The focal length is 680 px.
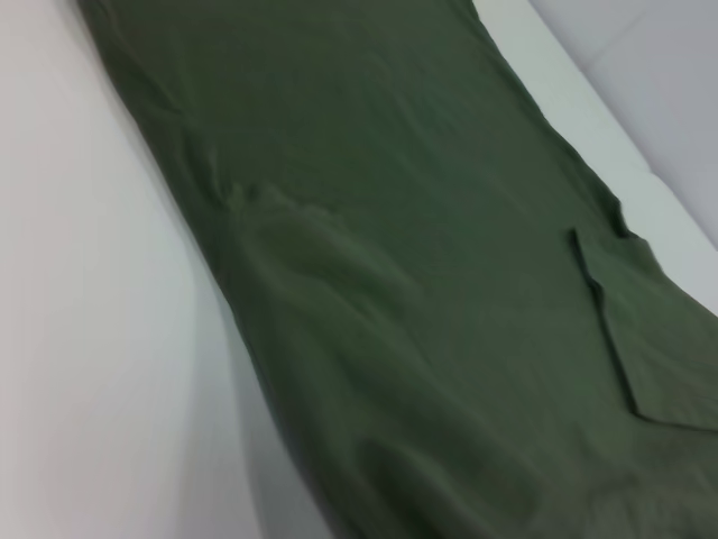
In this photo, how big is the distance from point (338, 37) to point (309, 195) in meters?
0.191

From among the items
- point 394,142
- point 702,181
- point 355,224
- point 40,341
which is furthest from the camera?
point 702,181

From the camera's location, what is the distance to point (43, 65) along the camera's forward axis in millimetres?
296

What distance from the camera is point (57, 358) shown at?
0.716 feet

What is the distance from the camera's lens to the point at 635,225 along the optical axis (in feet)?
2.281

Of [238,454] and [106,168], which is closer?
[238,454]

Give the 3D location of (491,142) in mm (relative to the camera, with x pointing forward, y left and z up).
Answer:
(564, -115, 108)

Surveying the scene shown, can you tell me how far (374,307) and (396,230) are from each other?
0.075 meters

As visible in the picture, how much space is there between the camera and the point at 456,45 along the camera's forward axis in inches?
25.89

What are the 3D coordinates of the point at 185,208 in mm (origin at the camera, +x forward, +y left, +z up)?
(297, 72, 28)

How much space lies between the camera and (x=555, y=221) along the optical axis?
0.545 meters

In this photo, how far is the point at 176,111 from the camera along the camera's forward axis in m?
0.329

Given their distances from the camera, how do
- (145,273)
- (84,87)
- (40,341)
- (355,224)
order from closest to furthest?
1. (40,341)
2. (145,273)
3. (84,87)
4. (355,224)

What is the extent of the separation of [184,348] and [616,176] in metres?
0.634

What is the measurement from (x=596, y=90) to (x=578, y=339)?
2.042 feet

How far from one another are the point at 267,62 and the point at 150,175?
0.500 ft

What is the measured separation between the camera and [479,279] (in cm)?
41.6

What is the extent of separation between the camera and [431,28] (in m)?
0.644

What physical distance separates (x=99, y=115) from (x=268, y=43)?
0.164 metres

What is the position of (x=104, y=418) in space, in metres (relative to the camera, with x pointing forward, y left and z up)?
(0.216, 0.077, -0.045)

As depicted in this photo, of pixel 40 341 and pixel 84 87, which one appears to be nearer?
pixel 40 341

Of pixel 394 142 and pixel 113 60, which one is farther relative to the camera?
pixel 394 142

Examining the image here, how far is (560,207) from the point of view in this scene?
56.9 centimetres
